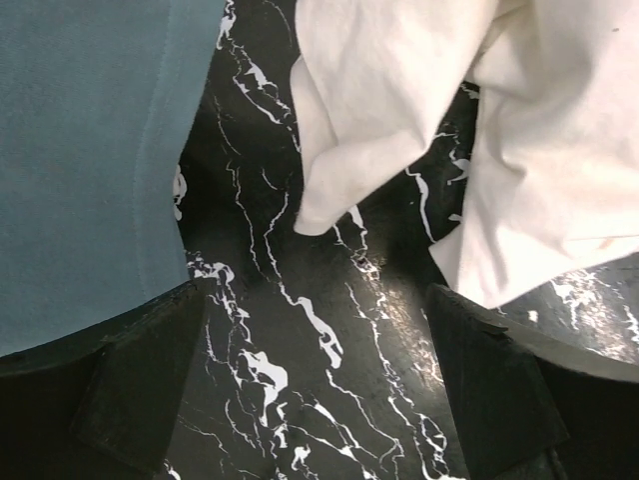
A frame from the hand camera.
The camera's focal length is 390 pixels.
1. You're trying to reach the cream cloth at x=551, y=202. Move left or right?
Right, no doubt.
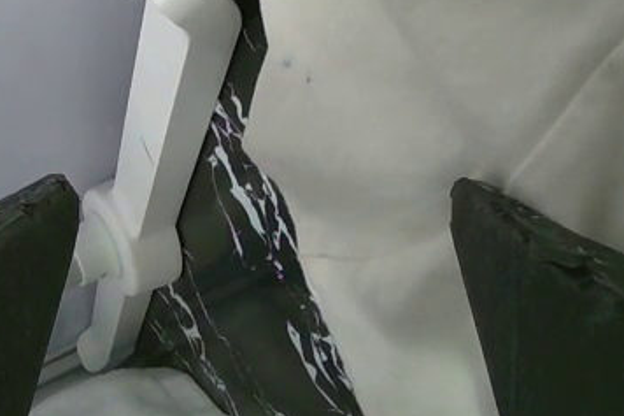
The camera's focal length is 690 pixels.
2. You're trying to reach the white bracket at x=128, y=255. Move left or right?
Left, no doubt.
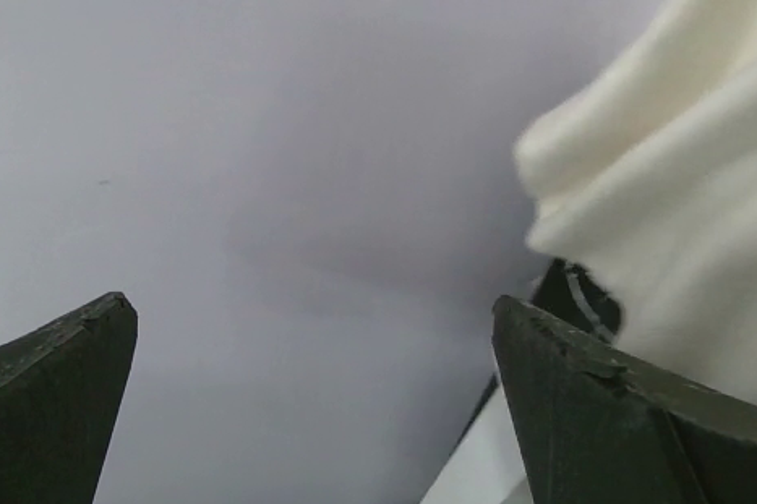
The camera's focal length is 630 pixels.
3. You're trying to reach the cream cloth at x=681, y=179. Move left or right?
Right, no doubt.
